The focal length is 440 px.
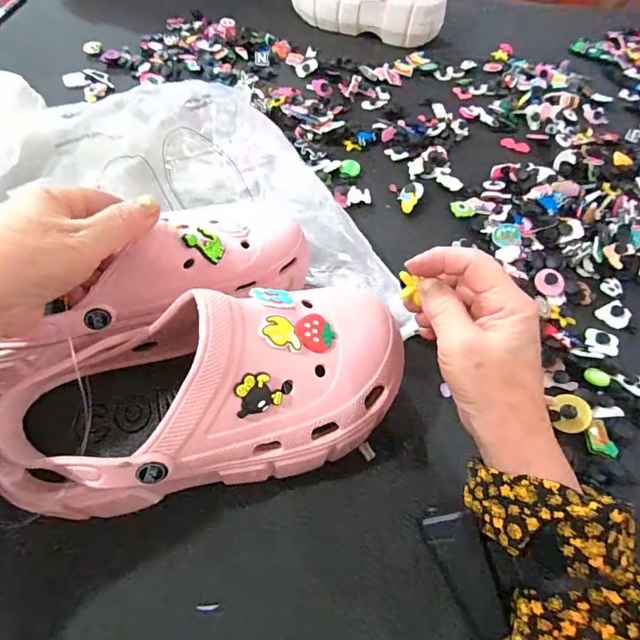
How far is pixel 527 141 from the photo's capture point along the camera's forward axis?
22.02 inches

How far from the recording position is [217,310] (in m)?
0.24

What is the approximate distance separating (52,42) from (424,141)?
24.74 inches

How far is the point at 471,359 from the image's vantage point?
0.24 meters

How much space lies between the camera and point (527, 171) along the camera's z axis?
1.621 ft

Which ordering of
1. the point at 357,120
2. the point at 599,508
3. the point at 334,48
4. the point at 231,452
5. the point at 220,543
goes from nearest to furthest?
the point at 599,508
the point at 231,452
the point at 220,543
the point at 357,120
the point at 334,48

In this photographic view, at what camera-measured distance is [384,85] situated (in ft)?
2.02

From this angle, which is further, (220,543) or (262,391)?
(220,543)

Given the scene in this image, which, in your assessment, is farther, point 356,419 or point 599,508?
point 356,419

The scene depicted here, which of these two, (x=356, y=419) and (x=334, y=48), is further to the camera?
(x=334, y=48)

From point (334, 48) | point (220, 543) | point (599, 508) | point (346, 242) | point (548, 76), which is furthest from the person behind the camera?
point (334, 48)

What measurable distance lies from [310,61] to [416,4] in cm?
17.7

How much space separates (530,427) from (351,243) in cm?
23.7

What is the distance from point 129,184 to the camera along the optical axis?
0.43 metres

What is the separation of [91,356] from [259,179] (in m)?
0.27

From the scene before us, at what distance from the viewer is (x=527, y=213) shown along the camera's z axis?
463 mm

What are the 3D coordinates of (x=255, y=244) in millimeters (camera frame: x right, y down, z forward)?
(-49, -57, 331)

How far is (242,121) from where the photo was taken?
1.523 ft

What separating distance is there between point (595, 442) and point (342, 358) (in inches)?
8.24

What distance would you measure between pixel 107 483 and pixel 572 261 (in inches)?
16.92

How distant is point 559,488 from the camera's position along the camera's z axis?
226mm

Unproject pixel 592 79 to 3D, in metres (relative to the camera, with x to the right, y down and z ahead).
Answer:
(0.403, -0.356, 0.650)

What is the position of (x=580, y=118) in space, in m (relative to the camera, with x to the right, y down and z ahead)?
(0.350, -0.270, 0.592)
